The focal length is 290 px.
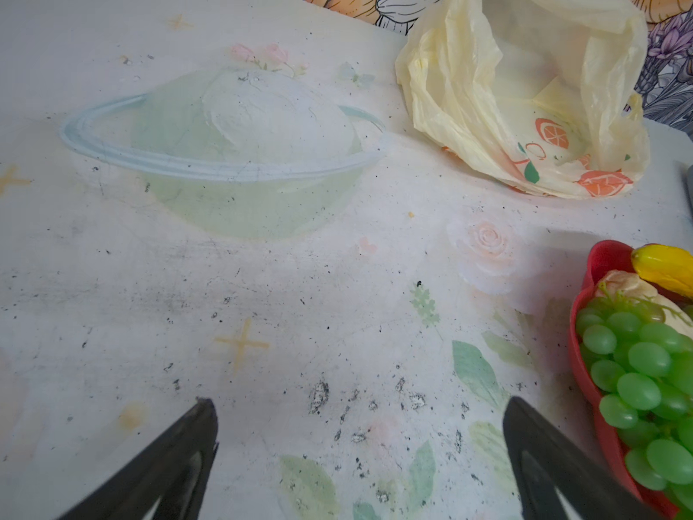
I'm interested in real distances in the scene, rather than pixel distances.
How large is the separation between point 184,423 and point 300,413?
0.384 feet

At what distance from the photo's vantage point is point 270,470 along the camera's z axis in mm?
172

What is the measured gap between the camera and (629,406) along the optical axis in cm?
17.7

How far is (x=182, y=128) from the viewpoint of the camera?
256mm

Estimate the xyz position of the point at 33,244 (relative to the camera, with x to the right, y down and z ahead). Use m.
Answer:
(-0.194, -0.009, 0.193)

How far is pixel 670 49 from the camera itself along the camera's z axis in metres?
0.443

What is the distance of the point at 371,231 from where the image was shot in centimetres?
25.8

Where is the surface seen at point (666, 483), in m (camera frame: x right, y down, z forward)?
(0.185, 0.120, 0.162)

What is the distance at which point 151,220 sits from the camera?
0.710 feet

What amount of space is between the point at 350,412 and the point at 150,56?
0.342 m

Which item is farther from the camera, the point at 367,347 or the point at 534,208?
the point at 534,208

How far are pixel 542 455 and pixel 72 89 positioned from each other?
1.200 ft

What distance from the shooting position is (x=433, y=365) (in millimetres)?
219

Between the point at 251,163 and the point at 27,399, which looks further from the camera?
the point at 251,163

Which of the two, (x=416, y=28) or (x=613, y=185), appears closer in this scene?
(x=613, y=185)

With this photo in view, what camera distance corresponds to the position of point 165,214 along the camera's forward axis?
0.724 ft

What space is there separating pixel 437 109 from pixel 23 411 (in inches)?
13.52

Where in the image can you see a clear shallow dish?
(208, 166)
